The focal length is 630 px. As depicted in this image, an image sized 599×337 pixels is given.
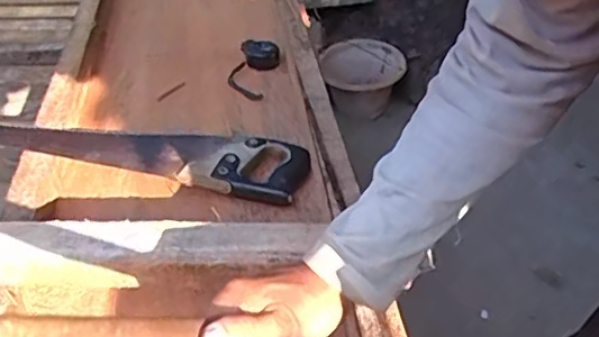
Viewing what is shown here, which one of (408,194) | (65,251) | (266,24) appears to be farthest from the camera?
(266,24)

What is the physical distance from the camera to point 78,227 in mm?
633

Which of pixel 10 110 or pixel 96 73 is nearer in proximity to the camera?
pixel 96 73

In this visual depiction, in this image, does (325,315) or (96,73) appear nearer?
(325,315)

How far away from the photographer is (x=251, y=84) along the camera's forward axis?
105.8cm

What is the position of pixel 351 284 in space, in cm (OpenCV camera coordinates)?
(3.7, 8.5, 46.7)

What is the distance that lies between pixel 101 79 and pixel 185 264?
52.7cm

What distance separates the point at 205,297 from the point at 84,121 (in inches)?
16.99

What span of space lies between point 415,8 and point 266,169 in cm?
115.0

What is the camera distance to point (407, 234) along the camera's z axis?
46.9 cm

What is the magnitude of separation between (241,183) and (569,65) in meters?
0.451

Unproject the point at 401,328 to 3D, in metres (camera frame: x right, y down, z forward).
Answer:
(0.094, 0.148, 0.597)

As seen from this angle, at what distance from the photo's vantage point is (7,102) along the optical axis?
5.500 ft

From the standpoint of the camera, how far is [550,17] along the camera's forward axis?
1.377ft

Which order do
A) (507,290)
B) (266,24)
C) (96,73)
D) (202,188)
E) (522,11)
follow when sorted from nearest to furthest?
(522,11), (202,188), (96,73), (266,24), (507,290)

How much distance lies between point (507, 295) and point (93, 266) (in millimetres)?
1072

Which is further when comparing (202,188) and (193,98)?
(193,98)

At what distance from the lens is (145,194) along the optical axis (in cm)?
82.4

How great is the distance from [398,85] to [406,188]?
1459 mm

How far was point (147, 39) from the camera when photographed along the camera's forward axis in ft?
3.786

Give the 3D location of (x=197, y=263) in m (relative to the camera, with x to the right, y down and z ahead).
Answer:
(-0.098, 0.091, 0.610)

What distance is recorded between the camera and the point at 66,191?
0.824 meters

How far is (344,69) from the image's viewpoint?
1911mm
